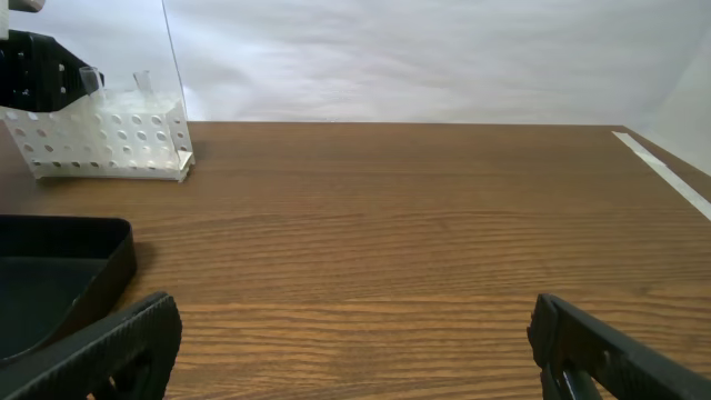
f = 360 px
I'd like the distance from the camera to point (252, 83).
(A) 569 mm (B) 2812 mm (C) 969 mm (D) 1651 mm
A
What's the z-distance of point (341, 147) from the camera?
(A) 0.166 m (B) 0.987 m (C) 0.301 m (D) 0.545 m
D
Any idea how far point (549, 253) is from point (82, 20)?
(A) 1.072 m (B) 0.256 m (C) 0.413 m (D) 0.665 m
D
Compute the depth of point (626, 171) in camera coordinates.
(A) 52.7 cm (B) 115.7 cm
A
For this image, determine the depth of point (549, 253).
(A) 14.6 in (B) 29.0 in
A
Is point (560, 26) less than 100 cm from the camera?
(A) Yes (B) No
A
